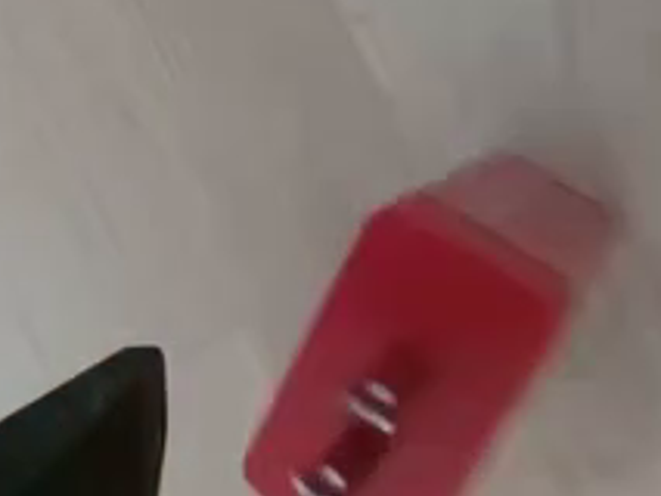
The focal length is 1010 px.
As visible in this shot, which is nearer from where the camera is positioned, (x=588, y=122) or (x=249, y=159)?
(x=588, y=122)

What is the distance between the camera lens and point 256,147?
185mm

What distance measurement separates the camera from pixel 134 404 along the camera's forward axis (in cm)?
9.4

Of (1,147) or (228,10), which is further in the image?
(1,147)

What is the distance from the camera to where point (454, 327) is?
12.1 centimetres

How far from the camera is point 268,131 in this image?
0.184 meters

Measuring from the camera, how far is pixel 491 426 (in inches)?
4.83

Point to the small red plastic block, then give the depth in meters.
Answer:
(423, 379), 0.123 meters

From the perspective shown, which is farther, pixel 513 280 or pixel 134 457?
pixel 513 280

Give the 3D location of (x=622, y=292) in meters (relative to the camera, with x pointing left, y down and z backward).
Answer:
(-0.048, 0.007, -0.165)

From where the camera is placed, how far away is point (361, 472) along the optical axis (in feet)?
0.416

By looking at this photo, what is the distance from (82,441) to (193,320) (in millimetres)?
117

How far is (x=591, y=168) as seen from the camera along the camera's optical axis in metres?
0.162

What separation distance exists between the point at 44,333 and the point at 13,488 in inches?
5.75

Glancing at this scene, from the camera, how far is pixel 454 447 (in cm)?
12.4

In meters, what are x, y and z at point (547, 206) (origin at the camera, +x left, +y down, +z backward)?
(-0.031, -0.006, -0.144)

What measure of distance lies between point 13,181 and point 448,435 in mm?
122

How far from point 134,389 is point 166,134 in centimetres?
10.4
